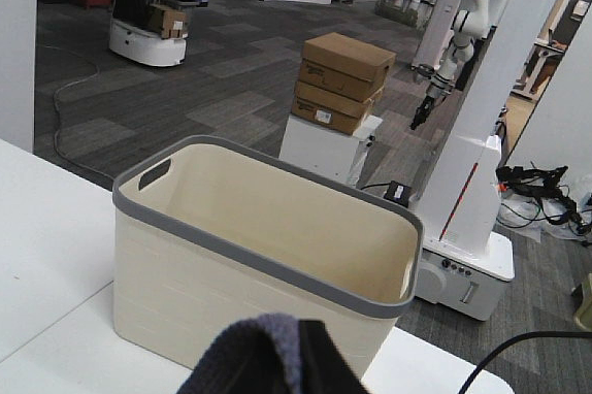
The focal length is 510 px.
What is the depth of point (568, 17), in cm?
454.2
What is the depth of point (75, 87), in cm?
335.4
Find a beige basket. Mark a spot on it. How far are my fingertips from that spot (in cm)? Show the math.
Where the fingertips would meet: at (289, 357), depth ~ 12.1 cm
Beige basket: at (252, 278), depth ~ 54.6 cm
Ahead = object depth - fingertip depth = 54.6 - 12.1 = 42.5 cm
Right of the fingertips ~ -4.1 cm
Down from the fingertips ~ 2.7 cm
Total distance = sqrt(ahead**2 + right**2 + down**2) = sqrt(42.5**2 + (-4.1)**2 + 2.7**2) = 42.8 cm
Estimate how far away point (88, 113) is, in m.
3.073
